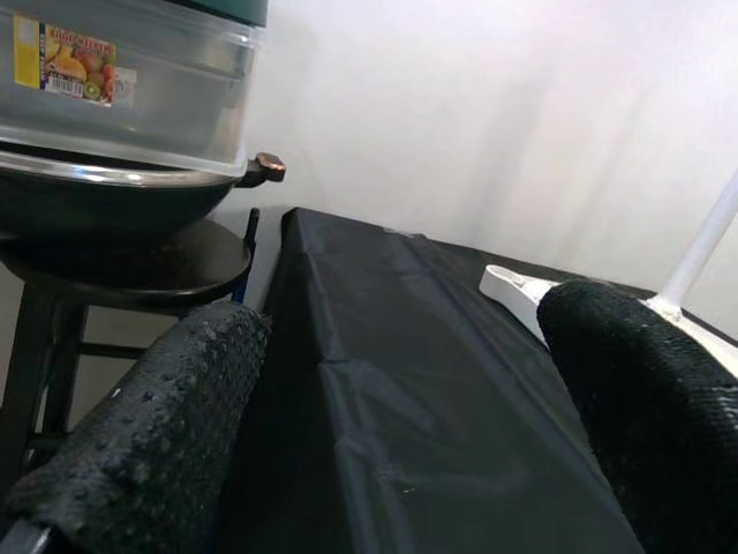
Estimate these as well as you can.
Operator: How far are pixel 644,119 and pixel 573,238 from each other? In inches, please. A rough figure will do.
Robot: It comes to 10 in.
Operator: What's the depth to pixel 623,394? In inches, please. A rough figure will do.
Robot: I'd estimate 3 in.
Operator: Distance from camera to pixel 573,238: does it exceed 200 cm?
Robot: no
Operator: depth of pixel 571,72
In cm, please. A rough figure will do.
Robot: Roughly 83 cm from the viewpoint.
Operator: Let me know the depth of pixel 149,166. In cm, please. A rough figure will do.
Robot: It's 48 cm away.
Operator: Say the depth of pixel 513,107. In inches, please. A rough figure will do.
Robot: Around 33 in.
